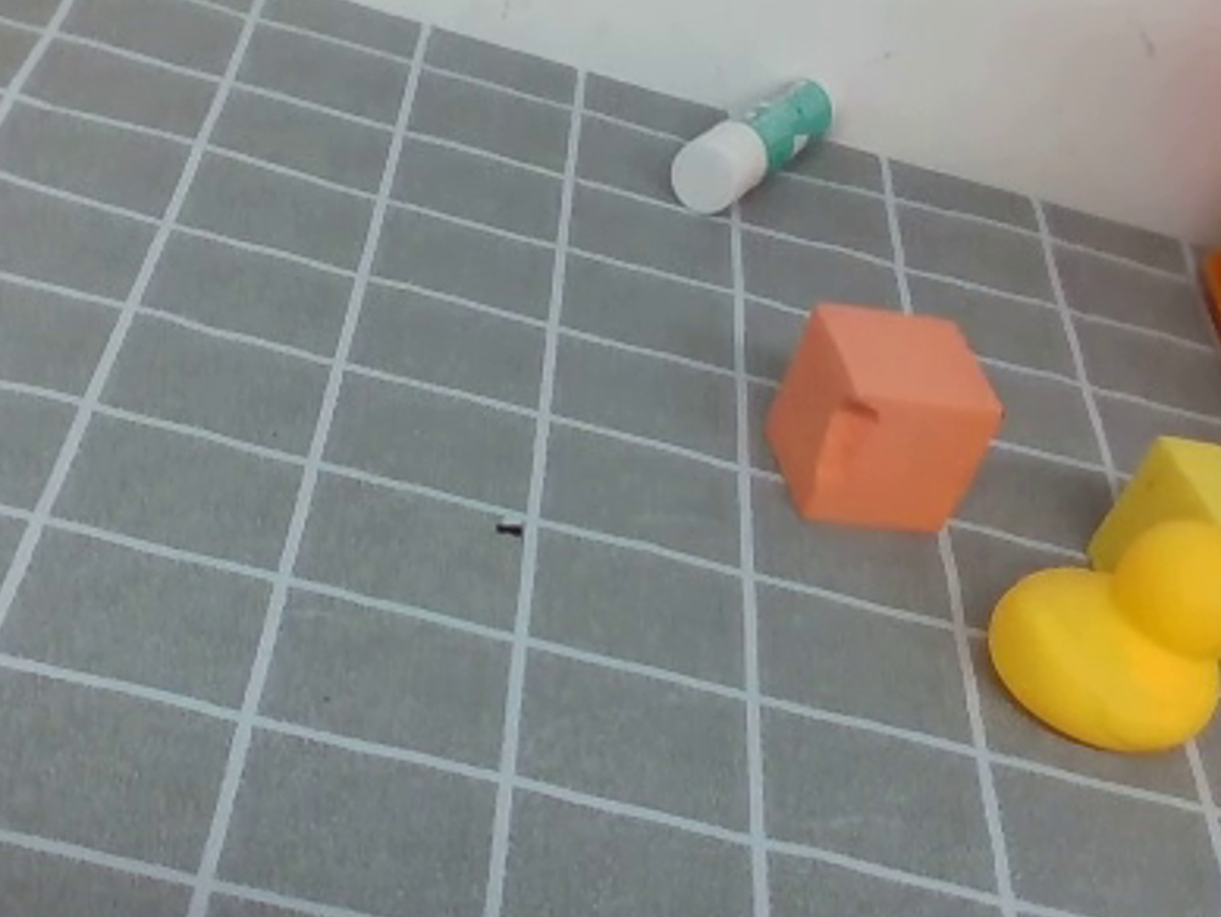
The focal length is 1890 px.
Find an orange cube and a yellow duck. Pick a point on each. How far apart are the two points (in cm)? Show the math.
Orange cube: at (880, 425), depth ≈ 43.4 cm
Yellow duck: at (1103, 651), depth ≈ 40.1 cm
Offset across the image ≈ 6.5 cm
Depth offset = 43.4 - 40.1 = 3.3 cm
Distance = √(offset across the image² + depth offset²) = √(6.5² + 3.3²) = 7.3 cm
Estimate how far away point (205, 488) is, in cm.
40.7
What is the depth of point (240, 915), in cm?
32.2
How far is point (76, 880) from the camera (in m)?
0.32
